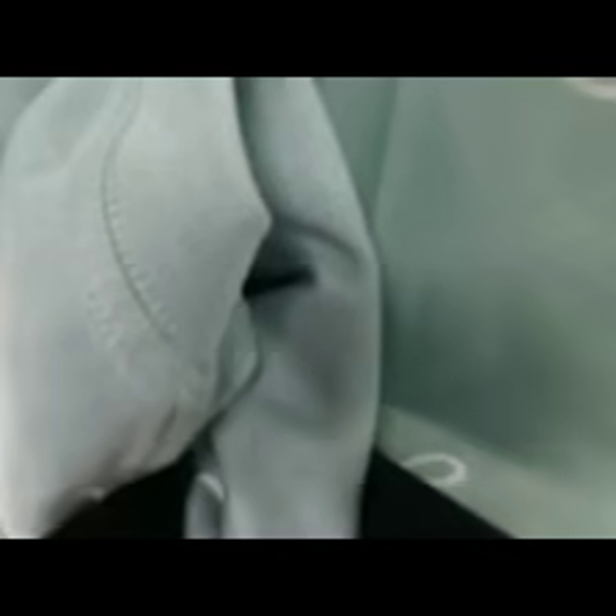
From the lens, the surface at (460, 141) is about 0.131 m away.
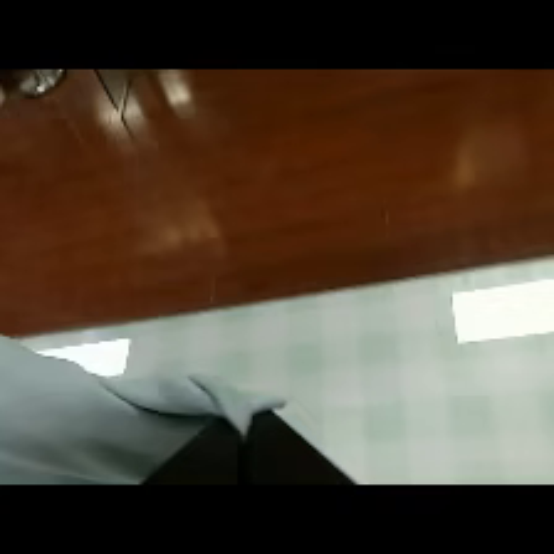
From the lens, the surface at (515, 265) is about 0.587 m away.
